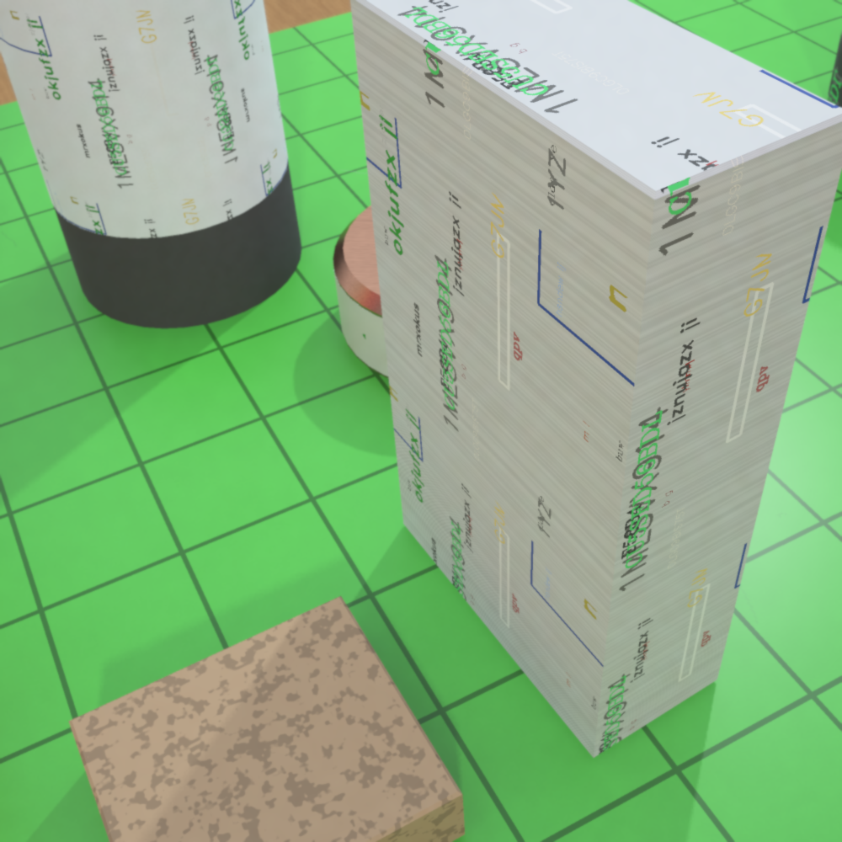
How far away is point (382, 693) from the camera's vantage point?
0.257 meters

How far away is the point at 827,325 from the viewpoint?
1.241 feet

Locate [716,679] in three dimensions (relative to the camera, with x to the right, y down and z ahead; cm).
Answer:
(7.6, 6.6, 27.8)

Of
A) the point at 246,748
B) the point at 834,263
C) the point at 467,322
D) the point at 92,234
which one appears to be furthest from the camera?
the point at 834,263

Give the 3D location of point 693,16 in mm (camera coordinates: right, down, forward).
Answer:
(142, -211, 563)

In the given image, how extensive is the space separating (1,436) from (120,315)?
0.066 m

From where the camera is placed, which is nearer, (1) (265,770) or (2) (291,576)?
(1) (265,770)

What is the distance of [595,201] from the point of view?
16.7 cm

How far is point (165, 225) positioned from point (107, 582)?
12.6cm

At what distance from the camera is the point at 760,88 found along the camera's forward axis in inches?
6.88

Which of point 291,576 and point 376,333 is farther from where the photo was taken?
point 376,333

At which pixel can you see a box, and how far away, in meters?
[271, 747], 0.249 meters

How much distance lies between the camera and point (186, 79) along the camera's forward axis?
33.7 cm

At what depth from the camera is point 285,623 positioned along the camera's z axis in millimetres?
274

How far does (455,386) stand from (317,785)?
3.73 inches

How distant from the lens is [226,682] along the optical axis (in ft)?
0.860

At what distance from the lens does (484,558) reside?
0.274 meters

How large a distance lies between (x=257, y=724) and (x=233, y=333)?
0.581 ft
